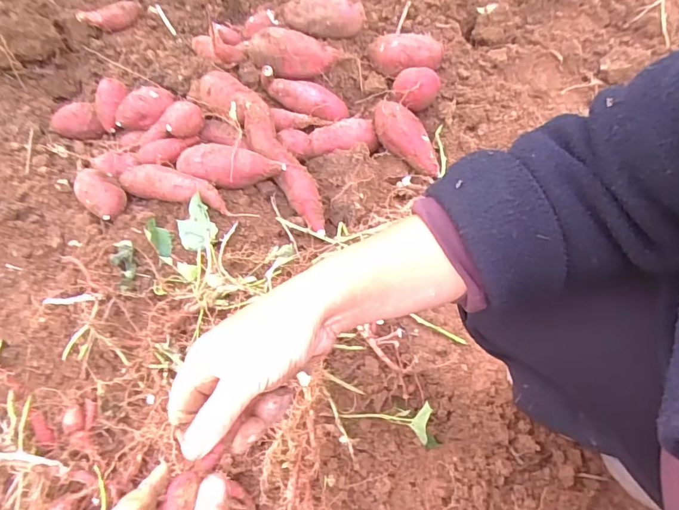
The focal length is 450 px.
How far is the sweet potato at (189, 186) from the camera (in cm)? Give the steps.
Endpoints: (121, 187), (258, 215)
Real size ≈ 22.3 cm
Apparent size = √((258 - 121)² + (215 - 187)²) = 140 px
Distance = focal length · real size / apparent size = 450 · 22.3 / 140 = 71.7 cm
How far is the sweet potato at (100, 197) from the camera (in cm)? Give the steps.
Endpoints: (75, 177), (124, 210)
Real size ≈ 9.4 cm
Apparent size = √((124 - 75)² + (210 - 177)²) = 59 px
Distance = focal length · real size / apparent size = 450 · 9.4 / 59 = 71.7 cm
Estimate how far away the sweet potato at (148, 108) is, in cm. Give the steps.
Endpoints: (160, 87), (124, 129)
Real size ≈ 9.9 cm
Apparent size = √((160 - 124)² + (129 - 87)²) = 55 px
Distance = focal length · real size / apparent size = 450 · 9.9 / 55 = 81.0 cm
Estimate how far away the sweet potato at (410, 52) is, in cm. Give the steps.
Endpoints: (369, 58), (442, 46)
Real size ≈ 14.2 cm
Apparent size = √((442 - 369)² + (58 - 46)²) = 74 px
Distance = focal length · real size / apparent size = 450 · 14.2 / 74 = 86.4 cm
